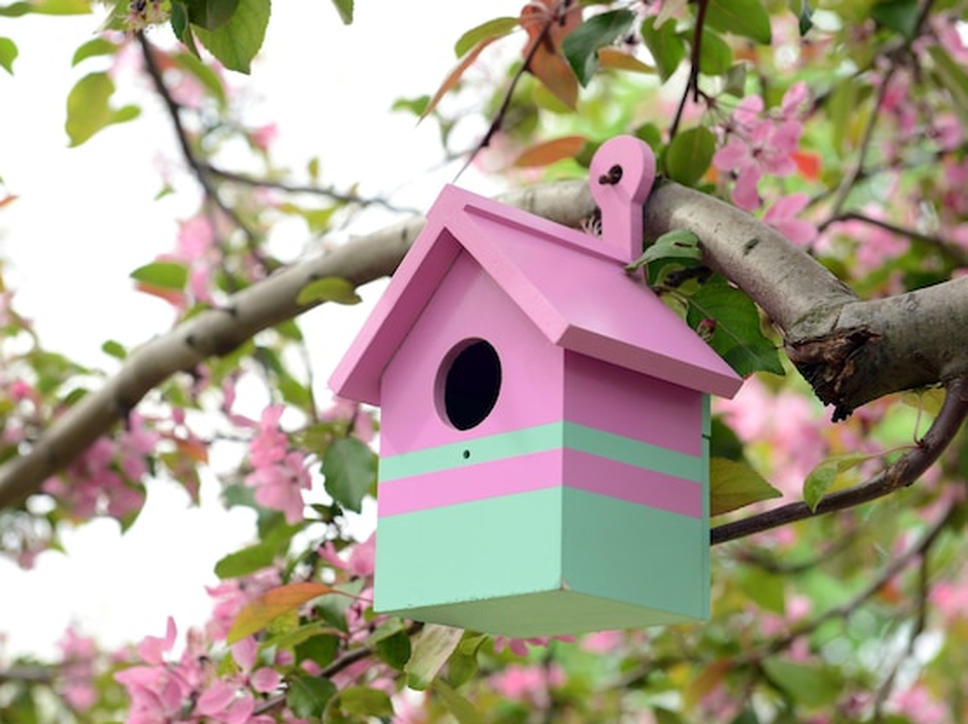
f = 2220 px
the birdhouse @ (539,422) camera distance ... 83.1 centimeters
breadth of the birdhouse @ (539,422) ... 13.7 centimeters
